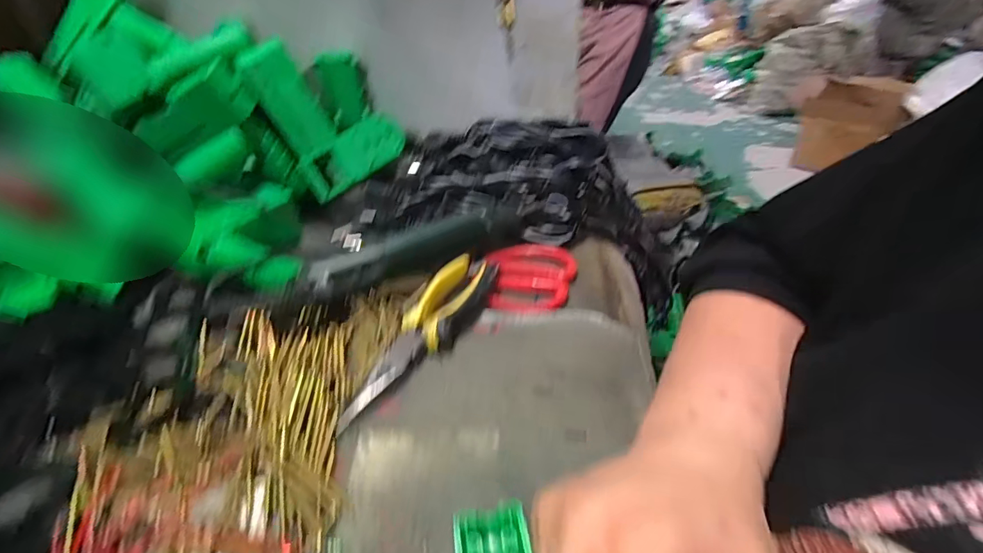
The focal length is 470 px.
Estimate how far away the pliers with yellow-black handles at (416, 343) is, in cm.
36.9
